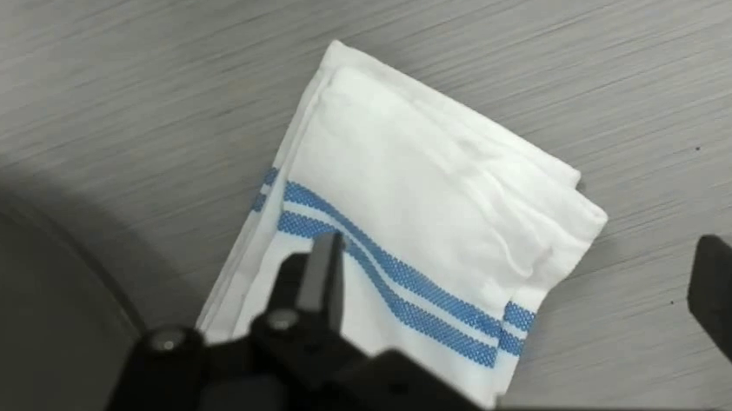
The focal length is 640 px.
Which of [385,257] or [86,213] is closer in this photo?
[385,257]

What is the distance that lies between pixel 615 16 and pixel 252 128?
0.573 feet

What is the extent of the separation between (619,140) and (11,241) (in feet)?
0.99

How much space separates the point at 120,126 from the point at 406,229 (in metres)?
0.15

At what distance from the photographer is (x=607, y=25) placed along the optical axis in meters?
0.28

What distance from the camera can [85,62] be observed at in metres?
0.31

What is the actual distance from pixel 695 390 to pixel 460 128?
0.595ft

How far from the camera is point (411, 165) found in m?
0.28

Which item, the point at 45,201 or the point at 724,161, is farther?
the point at 45,201

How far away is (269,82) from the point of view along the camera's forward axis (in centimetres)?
30.0

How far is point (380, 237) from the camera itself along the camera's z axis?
295 mm

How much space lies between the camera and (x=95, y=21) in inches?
11.86

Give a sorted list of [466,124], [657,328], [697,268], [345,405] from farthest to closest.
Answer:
[657,328], [466,124], [697,268], [345,405]

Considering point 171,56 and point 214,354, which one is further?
point 171,56

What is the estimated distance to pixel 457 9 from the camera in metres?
0.28

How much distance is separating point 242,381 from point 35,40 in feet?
0.85

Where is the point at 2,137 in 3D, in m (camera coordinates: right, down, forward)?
(-0.177, -0.033, 0.319)

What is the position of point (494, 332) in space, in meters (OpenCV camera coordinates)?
(0.060, 0.060, 0.299)

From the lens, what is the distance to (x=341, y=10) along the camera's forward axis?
29.0 centimetres

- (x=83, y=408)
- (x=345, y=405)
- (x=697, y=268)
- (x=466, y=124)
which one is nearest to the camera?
(x=345, y=405)

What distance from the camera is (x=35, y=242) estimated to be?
1.079 feet

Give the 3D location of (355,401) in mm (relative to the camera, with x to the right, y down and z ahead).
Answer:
(-1, 28, 92)

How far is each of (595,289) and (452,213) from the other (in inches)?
3.36
